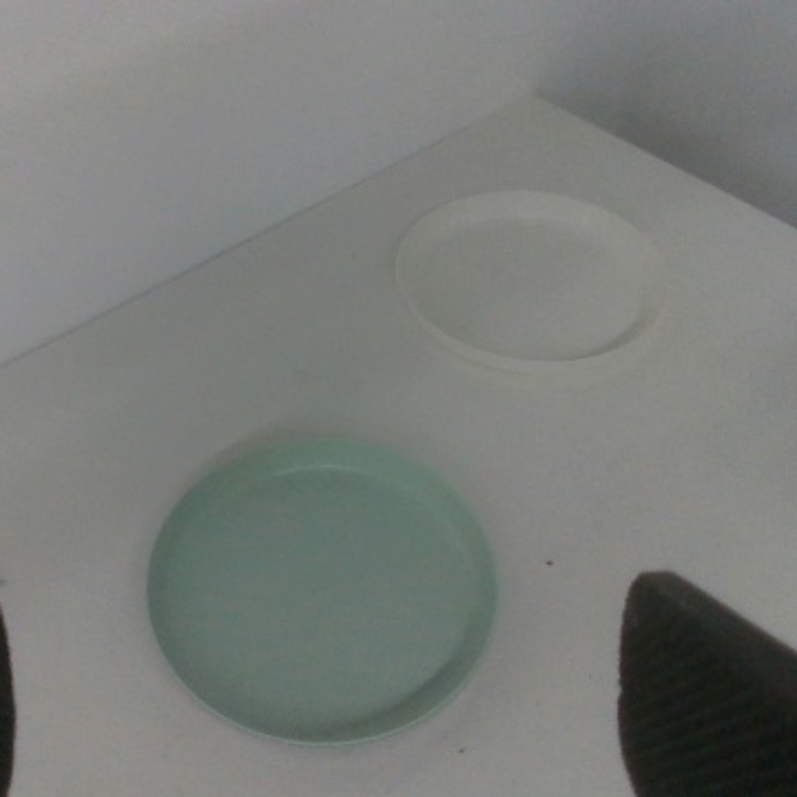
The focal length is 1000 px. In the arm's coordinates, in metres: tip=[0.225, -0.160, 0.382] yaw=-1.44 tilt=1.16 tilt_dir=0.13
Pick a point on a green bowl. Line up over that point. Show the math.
Green bowl: at (324, 581)
Spot straight below the gripper: below the image
Offset right in the image ~ 0.011 m
Offset up in the image ~ 0.255 m
Image right, in the arm's axes = (cos(yaw), sin(yaw)) = (cos(-1.44), sin(-1.44)) = (0.130, -0.991)
Image up, in the arm's axes = (-sin(yaw), cos(yaw)) = (0.991, 0.130)
Move = offset right * image right + offset up * image up = 0.011 * (0.130, -0.991) + 0.255 * (0.991, 0.130) = (0.254, 0.022) m
Goal = tip + move = (0.225, -0.160) + (0.254, 0.022) = (0.479, -0.138) m
Distance to move = sqrt(0.254**2 + 0.022**2) = 0.255 m
Lined up before the move (within 0.02 m)? 0.255 >= 0.02, so no
